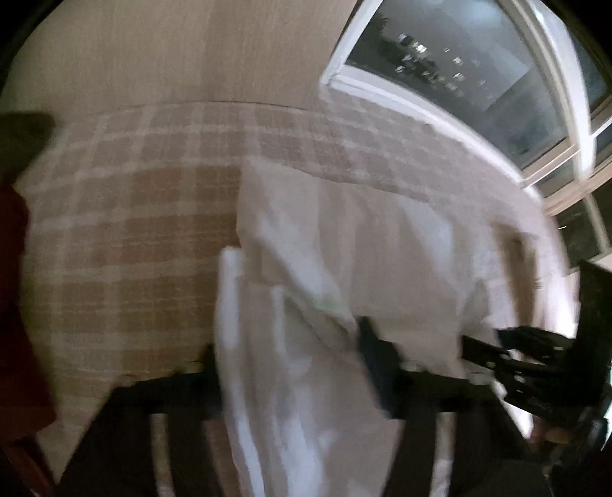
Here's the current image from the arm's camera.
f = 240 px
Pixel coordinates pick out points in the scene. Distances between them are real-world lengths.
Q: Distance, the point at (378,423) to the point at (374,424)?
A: 0.3 cm
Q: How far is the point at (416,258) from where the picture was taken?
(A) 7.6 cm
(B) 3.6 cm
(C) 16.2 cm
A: C
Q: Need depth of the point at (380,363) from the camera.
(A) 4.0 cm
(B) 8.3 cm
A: B
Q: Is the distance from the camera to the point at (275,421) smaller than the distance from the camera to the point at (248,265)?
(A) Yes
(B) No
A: A
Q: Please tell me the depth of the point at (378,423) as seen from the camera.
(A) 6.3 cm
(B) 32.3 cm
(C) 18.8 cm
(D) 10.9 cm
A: D
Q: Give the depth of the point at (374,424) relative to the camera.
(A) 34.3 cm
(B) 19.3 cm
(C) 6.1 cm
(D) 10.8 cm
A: D
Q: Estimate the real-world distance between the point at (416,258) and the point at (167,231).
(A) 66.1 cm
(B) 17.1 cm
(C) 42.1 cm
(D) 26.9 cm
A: B
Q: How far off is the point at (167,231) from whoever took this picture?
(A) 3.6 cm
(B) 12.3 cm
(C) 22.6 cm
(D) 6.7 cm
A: B
